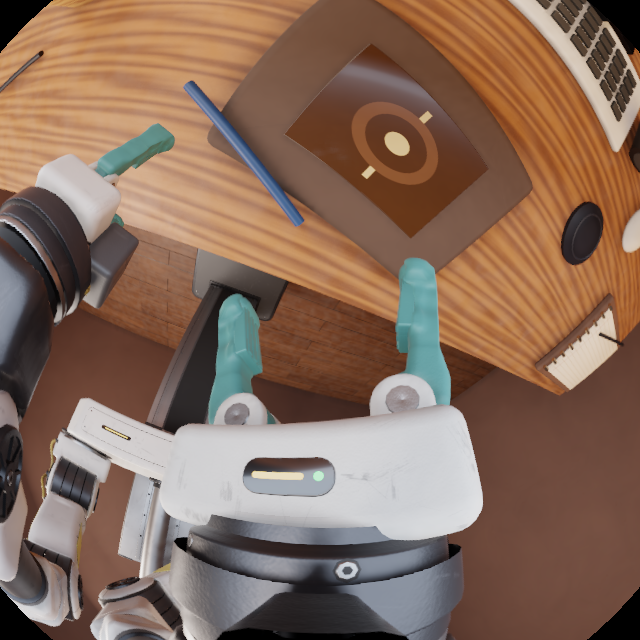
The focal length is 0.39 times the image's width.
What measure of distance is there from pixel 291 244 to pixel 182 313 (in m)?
1.416

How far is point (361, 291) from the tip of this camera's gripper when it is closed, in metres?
0.290

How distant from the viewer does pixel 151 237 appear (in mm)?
1092

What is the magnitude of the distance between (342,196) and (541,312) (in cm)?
51.7

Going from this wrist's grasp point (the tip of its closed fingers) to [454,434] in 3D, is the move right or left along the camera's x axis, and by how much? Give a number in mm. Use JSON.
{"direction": "right", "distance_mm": 23}

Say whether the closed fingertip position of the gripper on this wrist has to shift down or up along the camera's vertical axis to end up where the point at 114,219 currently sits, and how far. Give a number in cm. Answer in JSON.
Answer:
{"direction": "up", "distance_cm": 7.1}

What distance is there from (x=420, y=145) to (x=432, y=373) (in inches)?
10.36

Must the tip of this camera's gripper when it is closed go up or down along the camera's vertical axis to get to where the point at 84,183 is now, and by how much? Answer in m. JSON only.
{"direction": "up", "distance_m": 0.049}

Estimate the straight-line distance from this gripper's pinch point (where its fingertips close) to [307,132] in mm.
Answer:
203

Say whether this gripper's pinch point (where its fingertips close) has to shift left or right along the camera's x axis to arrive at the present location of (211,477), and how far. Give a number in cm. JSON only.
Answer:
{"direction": "left", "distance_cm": 2.5}

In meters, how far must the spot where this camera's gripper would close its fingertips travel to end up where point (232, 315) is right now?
0.045

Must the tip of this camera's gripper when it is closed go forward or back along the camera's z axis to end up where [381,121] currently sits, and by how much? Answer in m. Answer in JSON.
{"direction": "forward", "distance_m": 0.076}

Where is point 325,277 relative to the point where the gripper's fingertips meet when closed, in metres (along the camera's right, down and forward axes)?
(0.007, -0.052, 0.264)

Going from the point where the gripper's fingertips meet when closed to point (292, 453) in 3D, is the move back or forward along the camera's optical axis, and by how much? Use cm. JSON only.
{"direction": "back", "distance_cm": 7.7}

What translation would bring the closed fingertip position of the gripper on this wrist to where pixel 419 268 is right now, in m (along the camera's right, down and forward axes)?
(0.040, -0.008, -0.025)

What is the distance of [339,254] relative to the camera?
35.7 centimetres

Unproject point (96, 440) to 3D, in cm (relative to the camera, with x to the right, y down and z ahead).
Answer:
(-38.4, 20.7, 27.4)

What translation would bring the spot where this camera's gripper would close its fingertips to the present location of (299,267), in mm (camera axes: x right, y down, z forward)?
(-33, -66, 252)

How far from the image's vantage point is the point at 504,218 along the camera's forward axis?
11.47 inches

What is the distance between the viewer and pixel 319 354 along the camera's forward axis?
170.6 cm
